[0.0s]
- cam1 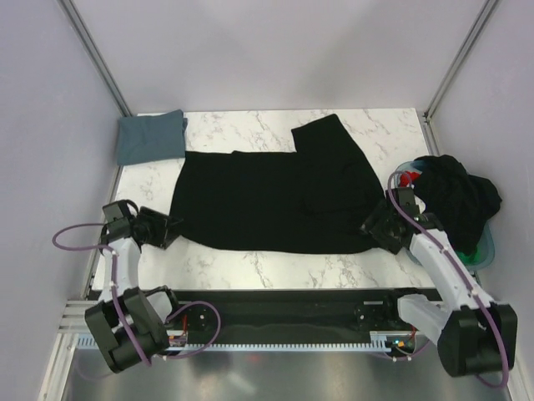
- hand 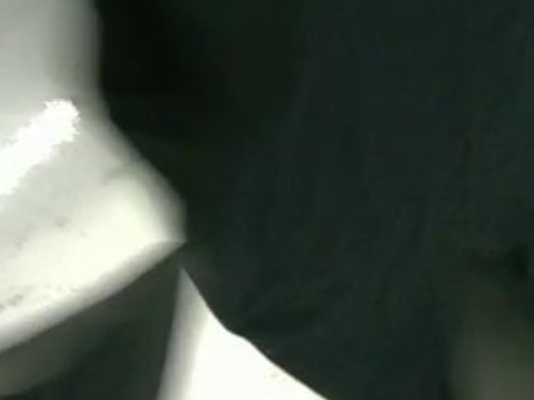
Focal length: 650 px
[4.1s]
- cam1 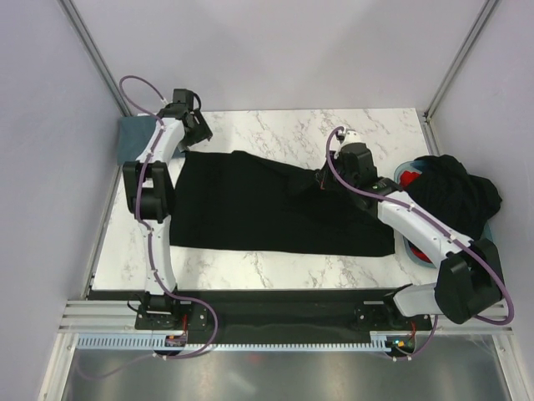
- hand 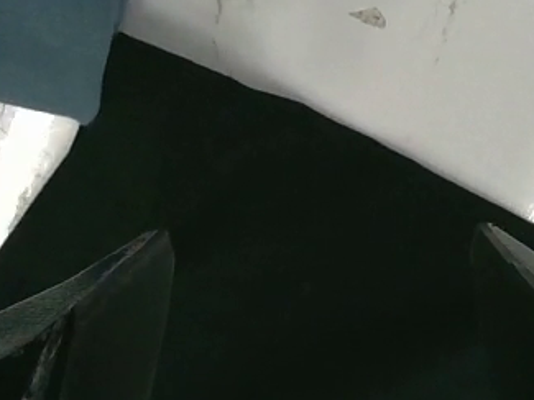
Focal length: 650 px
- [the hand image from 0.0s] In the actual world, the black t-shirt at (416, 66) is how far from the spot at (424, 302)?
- 21.3 cm.
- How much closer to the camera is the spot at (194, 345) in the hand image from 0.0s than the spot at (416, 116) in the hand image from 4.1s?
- 8.4 cm.
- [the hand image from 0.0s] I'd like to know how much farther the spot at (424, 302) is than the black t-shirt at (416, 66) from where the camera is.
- 16.8 cm.
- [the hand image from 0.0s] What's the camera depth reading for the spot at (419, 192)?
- 33.0 cm.
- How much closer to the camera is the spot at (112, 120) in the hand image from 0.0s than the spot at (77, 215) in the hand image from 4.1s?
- 2.8 cm.
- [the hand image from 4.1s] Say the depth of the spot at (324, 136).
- 20.8 cm.
